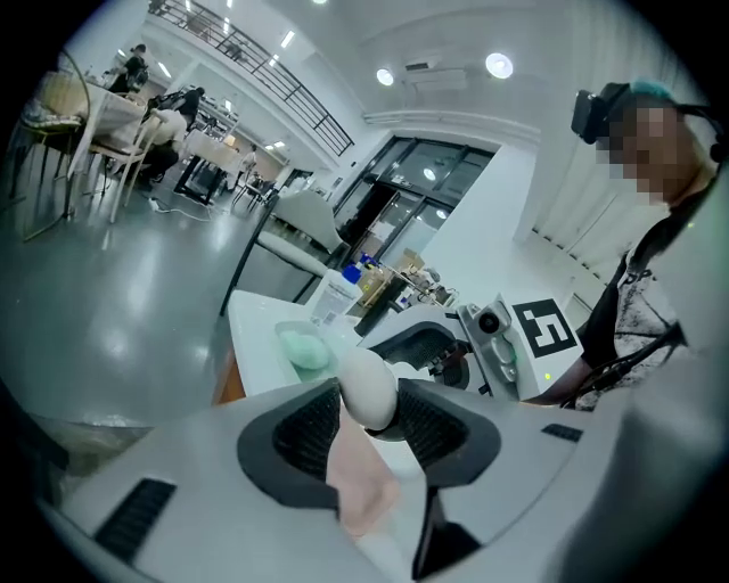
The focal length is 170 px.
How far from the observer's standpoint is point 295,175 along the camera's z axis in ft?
19.11

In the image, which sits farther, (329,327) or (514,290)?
(514,290)

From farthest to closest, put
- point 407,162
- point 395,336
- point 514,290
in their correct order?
point 407,162 > point 514,290 > point 395,336

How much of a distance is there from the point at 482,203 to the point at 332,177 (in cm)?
451.2

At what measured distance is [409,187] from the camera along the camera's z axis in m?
3.61

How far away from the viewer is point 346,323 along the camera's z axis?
0.43 metres

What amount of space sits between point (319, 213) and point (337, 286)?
97.8 centimetres

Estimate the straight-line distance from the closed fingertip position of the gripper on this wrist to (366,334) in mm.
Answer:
326

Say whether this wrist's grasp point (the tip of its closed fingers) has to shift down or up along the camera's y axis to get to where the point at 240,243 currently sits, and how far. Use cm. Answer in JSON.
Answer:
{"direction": "up", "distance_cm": 59.0}

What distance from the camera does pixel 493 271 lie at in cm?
226.1

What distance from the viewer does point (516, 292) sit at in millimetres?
2043

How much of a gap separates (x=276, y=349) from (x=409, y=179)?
192.50 inches

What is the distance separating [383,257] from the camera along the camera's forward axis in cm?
371.2

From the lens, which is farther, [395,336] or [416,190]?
[416,190]

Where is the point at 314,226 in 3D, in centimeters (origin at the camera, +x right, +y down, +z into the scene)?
(-34.5, -45.3, 106.1)

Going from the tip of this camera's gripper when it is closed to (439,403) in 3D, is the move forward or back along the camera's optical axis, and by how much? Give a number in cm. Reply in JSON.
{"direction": "back", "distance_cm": 2.8}

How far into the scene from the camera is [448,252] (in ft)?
8.82

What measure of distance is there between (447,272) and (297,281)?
7.325ft

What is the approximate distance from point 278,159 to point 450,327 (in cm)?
875.3

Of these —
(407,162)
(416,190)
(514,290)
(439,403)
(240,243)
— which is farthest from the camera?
(407,162)

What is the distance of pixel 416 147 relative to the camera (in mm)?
3987

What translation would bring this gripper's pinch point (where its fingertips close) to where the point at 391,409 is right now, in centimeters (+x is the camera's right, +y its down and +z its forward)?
(0.7, 2.1, -1.1)

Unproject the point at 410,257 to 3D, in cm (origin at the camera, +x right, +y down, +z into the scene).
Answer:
(65.5, -55.9, 253.5)

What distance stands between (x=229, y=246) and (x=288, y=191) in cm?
547.4

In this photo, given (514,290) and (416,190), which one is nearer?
(514,290)

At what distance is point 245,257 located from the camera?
687mm

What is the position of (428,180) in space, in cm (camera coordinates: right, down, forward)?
(147.0, -274.4, 355.5)
